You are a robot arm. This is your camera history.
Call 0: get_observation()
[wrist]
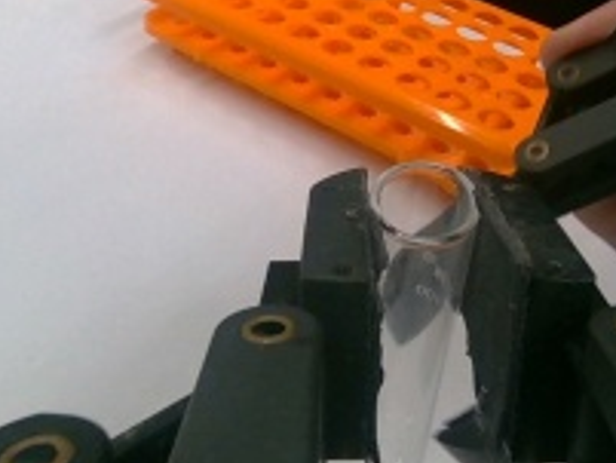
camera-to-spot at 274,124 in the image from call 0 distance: 36.5 cm
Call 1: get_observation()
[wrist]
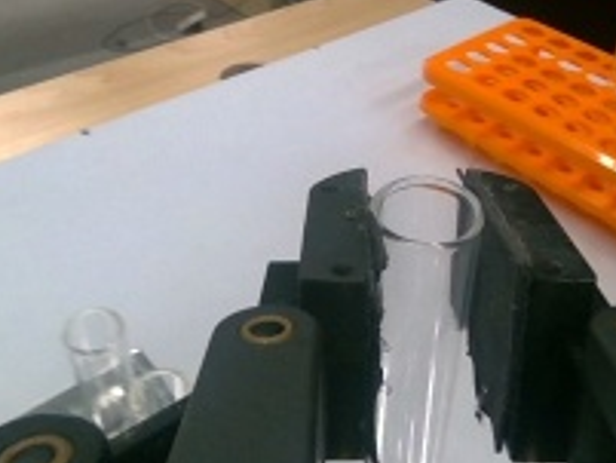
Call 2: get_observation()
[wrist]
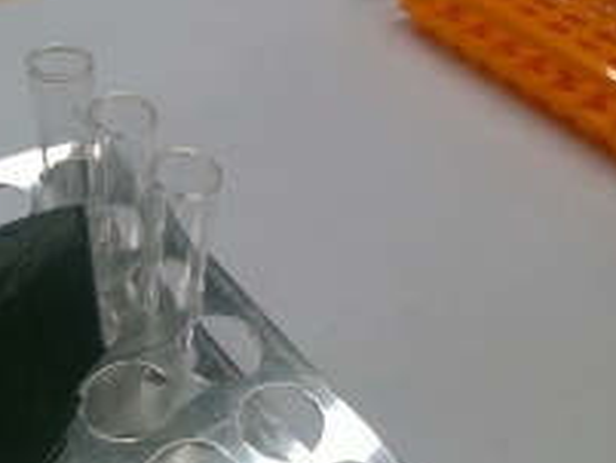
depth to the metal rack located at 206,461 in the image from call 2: 13.6 cm
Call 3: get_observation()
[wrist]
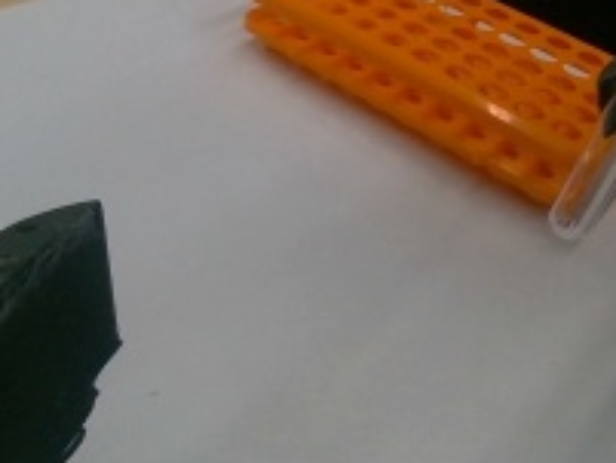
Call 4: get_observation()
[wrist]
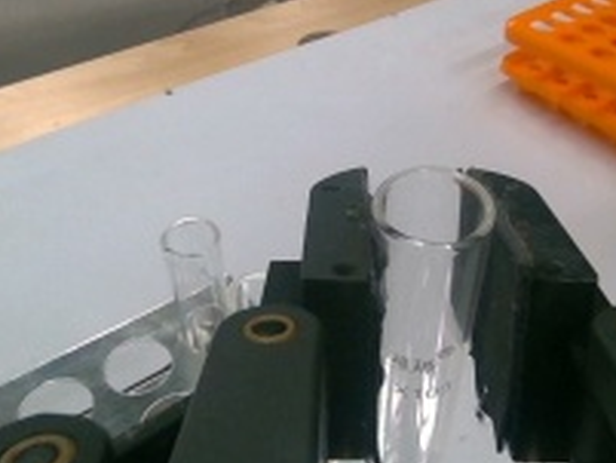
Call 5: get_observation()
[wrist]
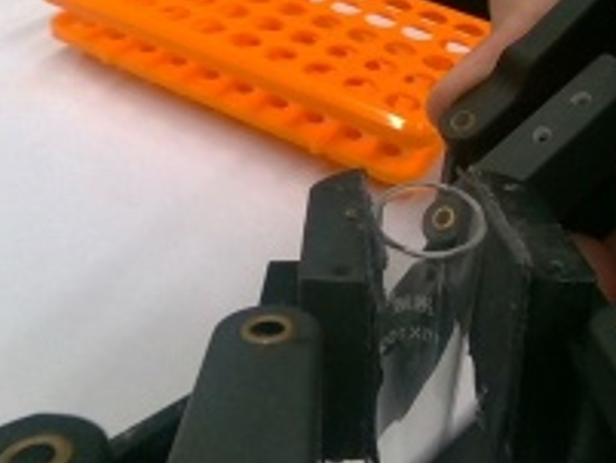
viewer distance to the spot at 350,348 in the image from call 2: 25.1 cm
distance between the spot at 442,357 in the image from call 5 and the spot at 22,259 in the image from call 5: 23.6 cm
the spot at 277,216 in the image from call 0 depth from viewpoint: 31.5 cm
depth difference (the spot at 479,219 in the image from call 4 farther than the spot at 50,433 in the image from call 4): 2.6 cm
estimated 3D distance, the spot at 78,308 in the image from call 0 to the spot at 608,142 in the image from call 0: 21.1 cm
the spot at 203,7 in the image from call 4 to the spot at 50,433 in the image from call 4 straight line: 199.1 cm
